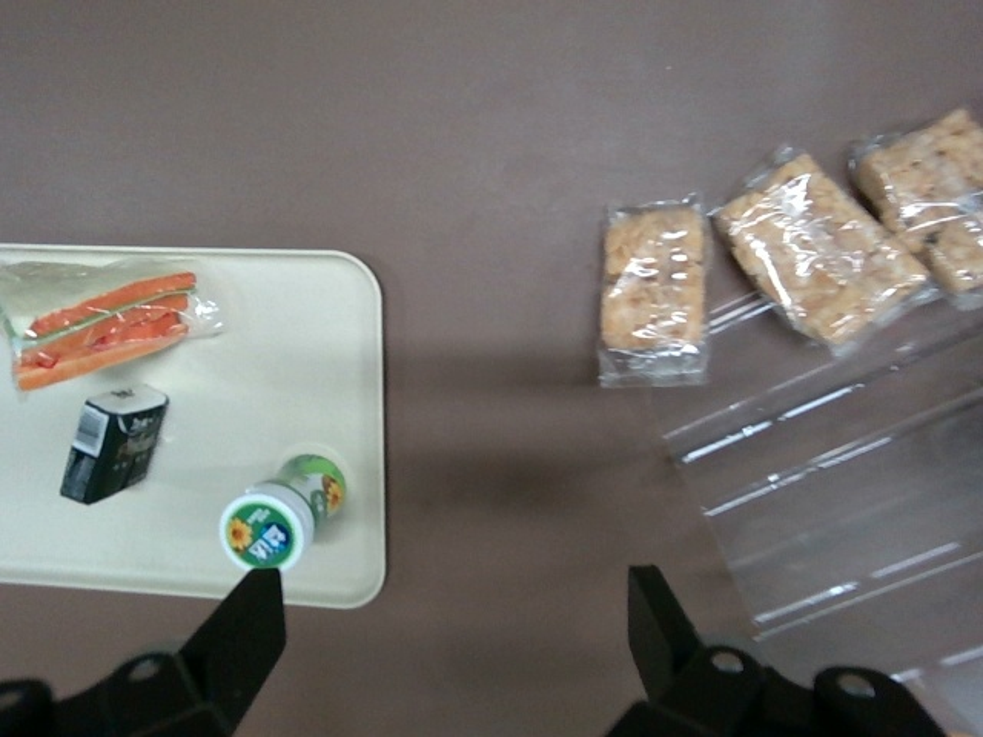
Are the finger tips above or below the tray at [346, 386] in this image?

Below

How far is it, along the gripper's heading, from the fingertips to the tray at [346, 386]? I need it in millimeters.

273

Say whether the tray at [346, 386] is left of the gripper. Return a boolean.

True

